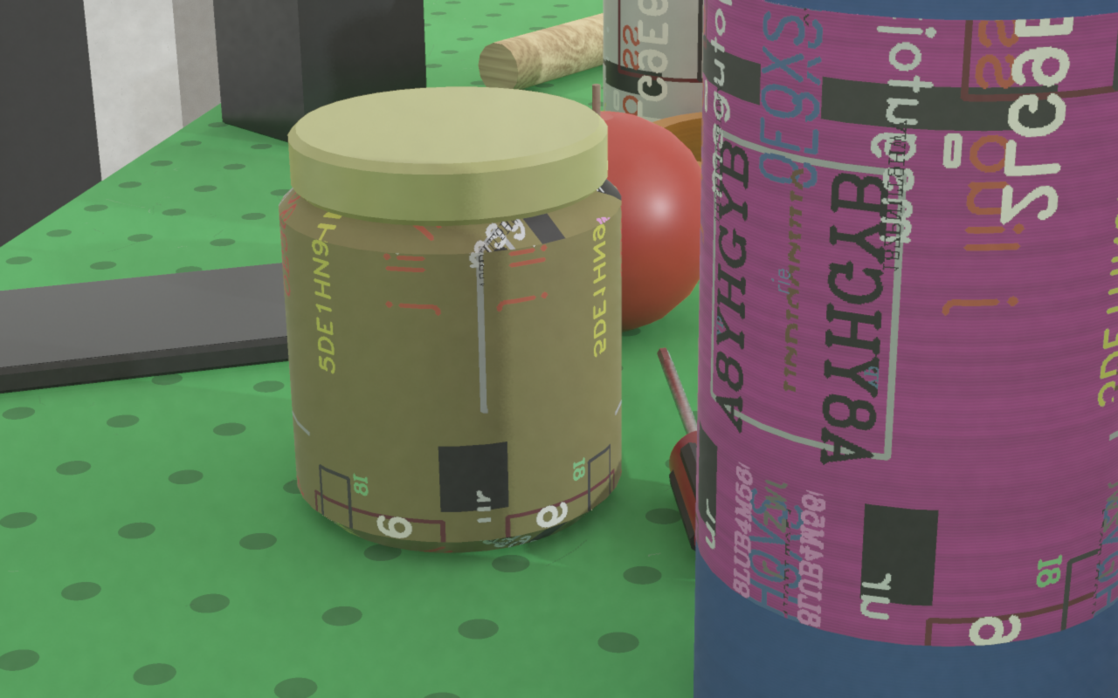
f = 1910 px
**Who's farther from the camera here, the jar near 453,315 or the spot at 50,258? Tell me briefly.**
The spot at 50,258 is deeper.

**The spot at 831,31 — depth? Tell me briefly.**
Around 316 millimeters.

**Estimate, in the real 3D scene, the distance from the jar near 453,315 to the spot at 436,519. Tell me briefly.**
That's roughly 53 millimeters.

